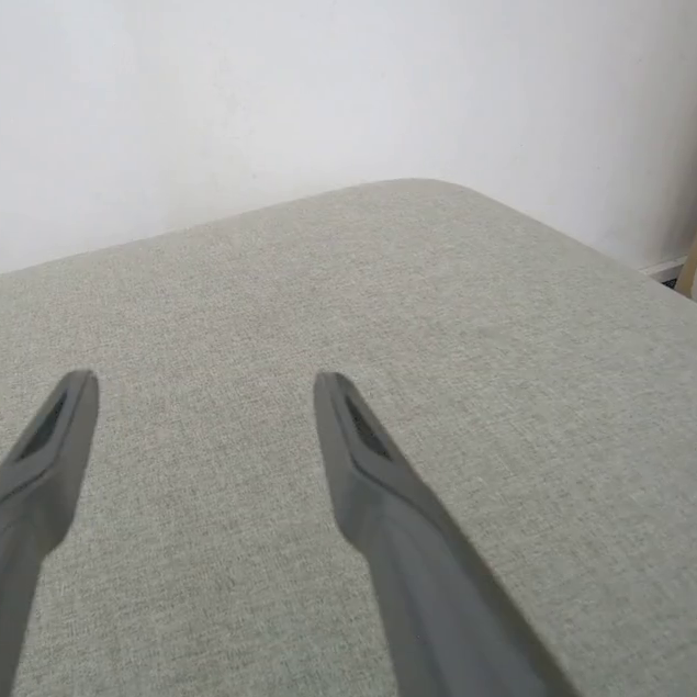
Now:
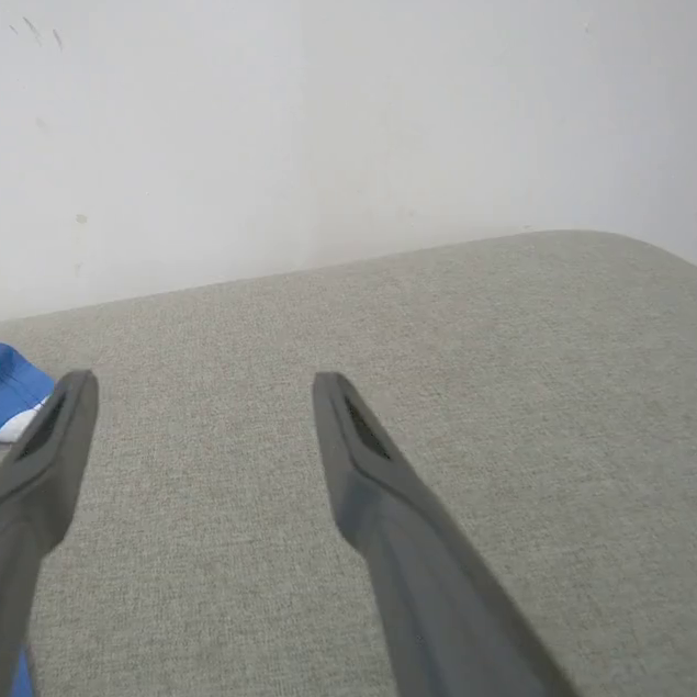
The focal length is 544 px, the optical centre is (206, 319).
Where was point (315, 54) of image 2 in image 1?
[137, 19]
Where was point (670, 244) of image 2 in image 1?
[489, 186]
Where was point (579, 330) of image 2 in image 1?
[381, 267]
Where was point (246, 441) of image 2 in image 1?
hidden
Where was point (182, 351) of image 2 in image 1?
[12, 326]
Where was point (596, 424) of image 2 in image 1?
[383, 348]
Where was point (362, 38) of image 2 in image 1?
[182, 2]
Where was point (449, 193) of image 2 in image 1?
[286, 152]
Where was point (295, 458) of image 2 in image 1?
[109, 413]
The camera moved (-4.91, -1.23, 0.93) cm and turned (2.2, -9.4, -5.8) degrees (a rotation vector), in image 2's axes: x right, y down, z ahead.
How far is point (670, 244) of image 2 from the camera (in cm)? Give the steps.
Match in image 1: (489, 186)
Lens distortion: too large to triangulate
Depth ≈ 55.4 cm
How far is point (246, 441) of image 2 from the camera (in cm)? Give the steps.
Match in image 1: hidden, so can't triangulate
Depth ≈ 26.4 cm
